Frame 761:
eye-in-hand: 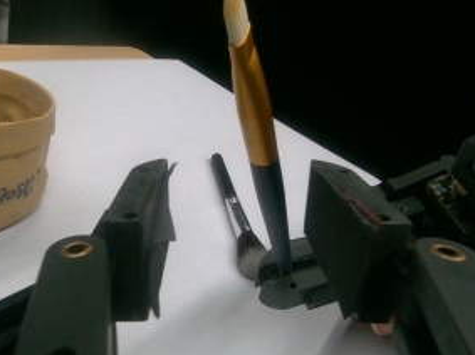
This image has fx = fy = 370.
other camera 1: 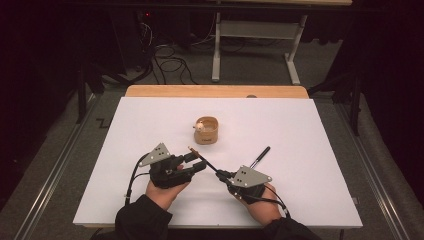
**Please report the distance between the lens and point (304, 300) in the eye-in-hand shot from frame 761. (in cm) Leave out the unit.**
16.5

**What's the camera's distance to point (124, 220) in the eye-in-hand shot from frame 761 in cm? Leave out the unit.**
7.1

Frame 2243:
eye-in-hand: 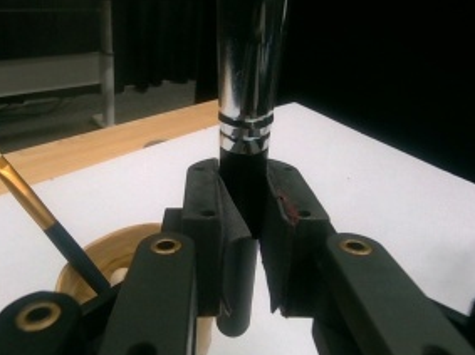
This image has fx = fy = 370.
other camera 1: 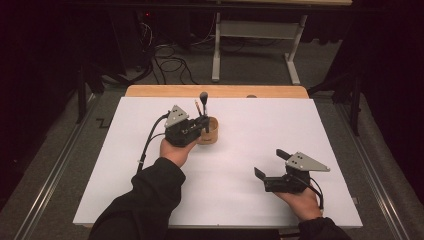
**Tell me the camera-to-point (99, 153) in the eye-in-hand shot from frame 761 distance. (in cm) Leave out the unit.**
31.7

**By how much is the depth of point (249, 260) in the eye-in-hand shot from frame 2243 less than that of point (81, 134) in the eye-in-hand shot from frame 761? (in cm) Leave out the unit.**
23.8

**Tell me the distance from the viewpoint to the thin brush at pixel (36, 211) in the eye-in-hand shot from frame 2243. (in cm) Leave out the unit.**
14.6

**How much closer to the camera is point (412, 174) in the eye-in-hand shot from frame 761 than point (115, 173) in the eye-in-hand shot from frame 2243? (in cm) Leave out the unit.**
16.2

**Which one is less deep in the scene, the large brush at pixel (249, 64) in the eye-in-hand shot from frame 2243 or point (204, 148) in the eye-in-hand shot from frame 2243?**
large brush at pixel (249, 64) in the eye-in-hand shot from frame 2243

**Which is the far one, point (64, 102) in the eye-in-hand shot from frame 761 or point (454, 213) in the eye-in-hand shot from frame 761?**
point (64, 102) in the eye-in-hand shot from frame 761

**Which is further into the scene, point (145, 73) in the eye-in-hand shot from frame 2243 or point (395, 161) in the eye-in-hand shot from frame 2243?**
point (145, 73) in the eye-in-hand shot from frame 2243

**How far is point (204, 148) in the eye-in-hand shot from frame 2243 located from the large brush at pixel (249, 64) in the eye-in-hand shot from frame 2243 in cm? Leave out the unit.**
35.5

